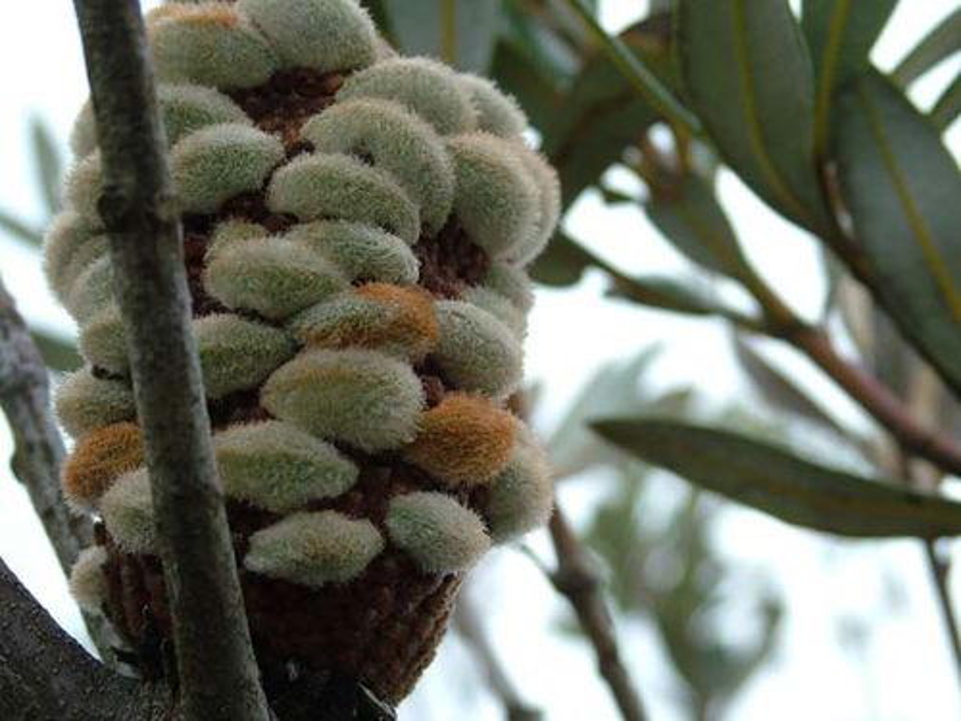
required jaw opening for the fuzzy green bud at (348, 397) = 1.4 centimeters
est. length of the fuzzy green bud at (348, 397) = 2.4 centimeters
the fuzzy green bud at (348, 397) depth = 39.3 centimeters
